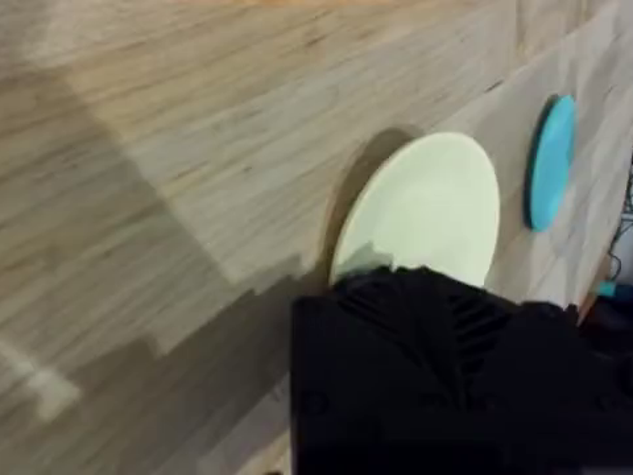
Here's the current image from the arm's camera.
Weighing the surface at (x=361, y=180) against the surface at (x=170, y=182) for camera distance, the nearer is the surface at (x=170, y=182).
The surface at (x=139, y=156) and the surface at (x=152, y=316) sit about 4 centimetres from each other.
The surface at (x=580, y=33) and the surface at (x=326, y=93) are 37 centimetres apart.
Comparing the surface at (x=580, y=33) with the surface at (x=339, y=420), the object at greater depth is the surface at (x=580, y=33).
